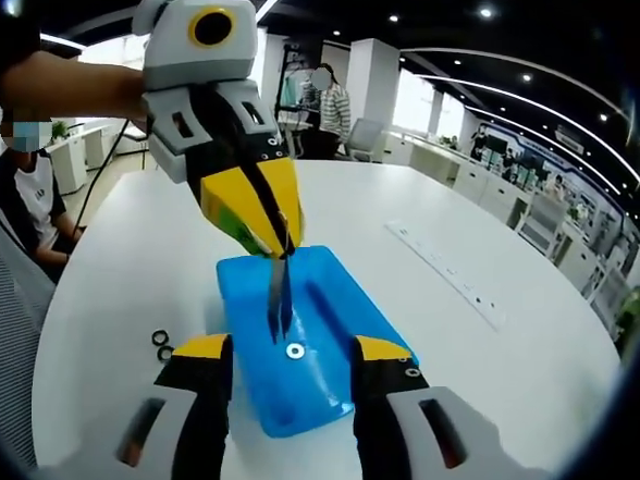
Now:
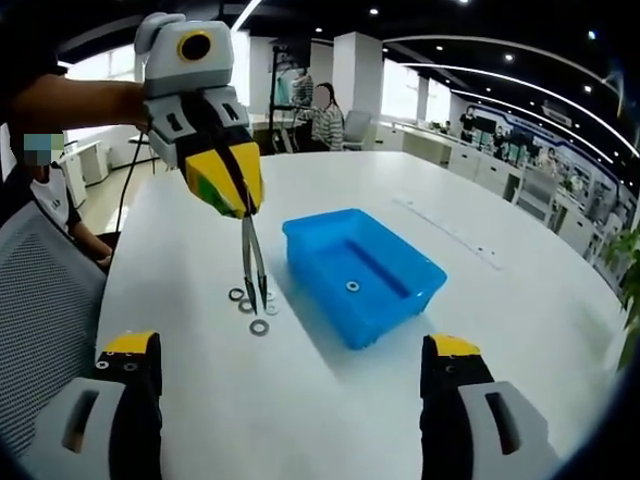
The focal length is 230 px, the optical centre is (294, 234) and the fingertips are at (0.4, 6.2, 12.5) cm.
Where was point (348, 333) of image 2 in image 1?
[264, 421]
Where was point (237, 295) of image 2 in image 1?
[161, 339]
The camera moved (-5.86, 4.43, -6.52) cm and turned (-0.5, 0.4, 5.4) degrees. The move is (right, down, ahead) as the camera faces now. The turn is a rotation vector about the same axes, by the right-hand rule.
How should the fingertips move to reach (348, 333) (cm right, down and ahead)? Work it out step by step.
Match in image 1: (264, 421)
Lens distortion: too large to triangulate
Estimated depth ≈ 18.9 cm
Right of the camera ≈ 4.9 cm
Down from the camera ≈ 8.9 cm
Offset = (right, down, depth) - fingertips = (4.9, 8.9, 18.9) - (0.4, 6.2, 12.5) = (4.5, 2.7, 6.4) cm
Between the fingers? no
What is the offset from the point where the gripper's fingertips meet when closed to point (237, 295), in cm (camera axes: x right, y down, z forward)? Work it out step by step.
Match in image 1: (161, 339)
Lens distortion: too large to triangulate
Estimated depth ≈ 24.5 cm
Right of the camera ≈ -6.3 cm
Down from the camera ≈ 6.8 cm
Offset = (right, down, depth) - fingertips = (-6.3, 6.8, 24.5) - (0.4, 6.2, 12.5) = (-6.7, 0.6, 12.0) cm
Between the fingers? no
